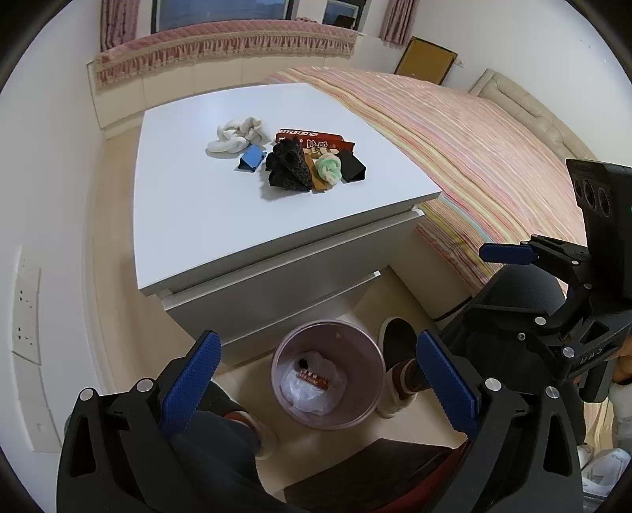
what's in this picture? A bedroom with a pile of small crumpled items on a white cabinet, a bin on the floor below it, and black-and-blue gripper parts in the foreground.
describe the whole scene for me A bedroom seen through a wide-angle lens, with a white-topped drawer unit holding a small pile of crumpled items and a red packet. A round bin with a white liner sits on the floor in front of it, and a bed with a striped cover is behind to the right. Black gripper parts with blue pads show at the lower edges, along with someone's legs and feet.
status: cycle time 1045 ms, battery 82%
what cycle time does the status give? 1045 ms
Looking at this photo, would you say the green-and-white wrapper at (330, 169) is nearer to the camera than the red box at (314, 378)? yes
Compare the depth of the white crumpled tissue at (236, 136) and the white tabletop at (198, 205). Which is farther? white crumpled tissue
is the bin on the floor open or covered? open
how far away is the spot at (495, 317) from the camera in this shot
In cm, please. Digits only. 10.9
